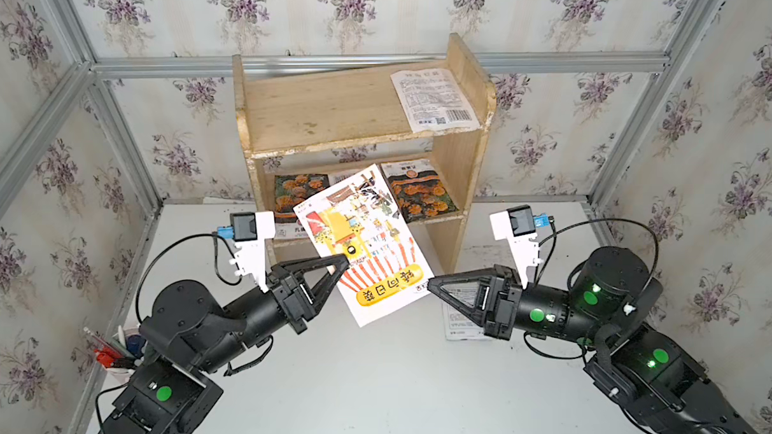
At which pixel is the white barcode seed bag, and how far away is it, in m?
(428, 97), 0.782 m
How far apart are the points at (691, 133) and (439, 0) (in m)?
0.582
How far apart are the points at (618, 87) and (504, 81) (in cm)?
25.5
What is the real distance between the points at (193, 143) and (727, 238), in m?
1.150
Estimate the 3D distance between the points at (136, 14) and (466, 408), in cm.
98.9
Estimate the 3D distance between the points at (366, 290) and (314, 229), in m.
0.099
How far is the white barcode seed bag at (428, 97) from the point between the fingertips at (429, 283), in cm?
36.4
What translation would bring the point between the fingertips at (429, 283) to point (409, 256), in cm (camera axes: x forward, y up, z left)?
-0.4, 3.4, 2.5
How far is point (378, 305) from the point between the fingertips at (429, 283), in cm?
6.9
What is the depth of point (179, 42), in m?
0.945
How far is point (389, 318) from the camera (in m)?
0.579
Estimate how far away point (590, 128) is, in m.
1.111
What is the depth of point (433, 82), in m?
0.817
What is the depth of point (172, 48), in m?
0.948
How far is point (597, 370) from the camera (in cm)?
48.9
